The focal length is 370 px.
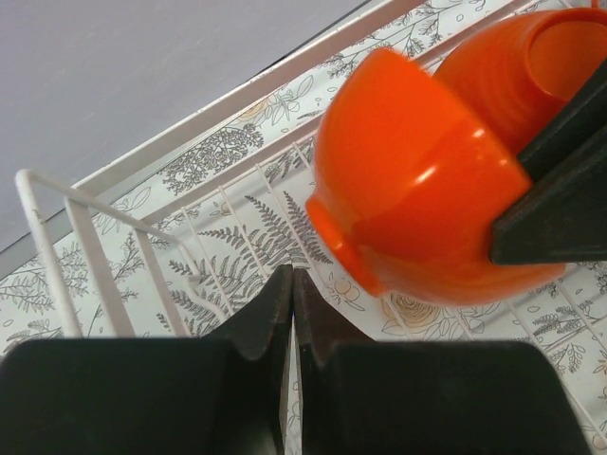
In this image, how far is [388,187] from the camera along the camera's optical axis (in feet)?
0.375

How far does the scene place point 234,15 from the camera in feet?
0.843

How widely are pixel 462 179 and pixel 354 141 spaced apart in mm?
37

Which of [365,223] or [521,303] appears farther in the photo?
[521,303]

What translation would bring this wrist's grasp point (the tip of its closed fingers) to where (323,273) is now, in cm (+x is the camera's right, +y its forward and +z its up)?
(2.0, 10.0, -1.0)

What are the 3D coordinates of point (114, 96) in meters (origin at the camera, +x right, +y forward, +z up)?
(-0.125, 0.253, 0.093)

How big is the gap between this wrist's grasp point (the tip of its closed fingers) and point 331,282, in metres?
0.102

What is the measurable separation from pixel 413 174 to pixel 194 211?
19.6cm

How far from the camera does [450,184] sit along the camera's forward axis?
105 millimetres

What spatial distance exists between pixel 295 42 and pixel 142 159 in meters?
0.192

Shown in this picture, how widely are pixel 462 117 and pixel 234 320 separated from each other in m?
0.081

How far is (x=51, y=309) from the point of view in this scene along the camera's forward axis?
0.270m

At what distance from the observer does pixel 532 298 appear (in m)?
0.228

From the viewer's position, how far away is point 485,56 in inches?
5.21

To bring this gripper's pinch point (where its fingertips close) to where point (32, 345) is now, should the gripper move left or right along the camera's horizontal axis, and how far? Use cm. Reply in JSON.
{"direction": "left", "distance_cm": 2.3}

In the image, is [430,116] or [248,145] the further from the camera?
[248,145]

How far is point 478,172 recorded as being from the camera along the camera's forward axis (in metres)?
0.101

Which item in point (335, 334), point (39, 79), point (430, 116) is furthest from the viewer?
point (39, 79)

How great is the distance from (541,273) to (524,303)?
131mm

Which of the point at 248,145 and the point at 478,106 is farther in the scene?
the point at 248,145

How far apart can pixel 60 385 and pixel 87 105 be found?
26.6cm

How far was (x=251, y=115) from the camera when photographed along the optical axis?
0.932 ft

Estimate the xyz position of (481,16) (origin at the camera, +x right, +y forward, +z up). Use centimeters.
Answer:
(13.9, 27.6, 16.1)

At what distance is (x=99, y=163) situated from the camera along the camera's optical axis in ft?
0.956

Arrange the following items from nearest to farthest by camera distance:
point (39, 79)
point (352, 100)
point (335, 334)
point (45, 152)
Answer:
point (335, 334)
point (352, 100)
point (39, 79)
point (45, 152)

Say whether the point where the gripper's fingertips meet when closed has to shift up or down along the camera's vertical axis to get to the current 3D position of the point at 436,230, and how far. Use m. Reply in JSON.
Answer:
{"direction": "up", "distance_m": 0.018}

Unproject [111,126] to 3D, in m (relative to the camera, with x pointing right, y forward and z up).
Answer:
(-0.136, 0.271, 0.077)
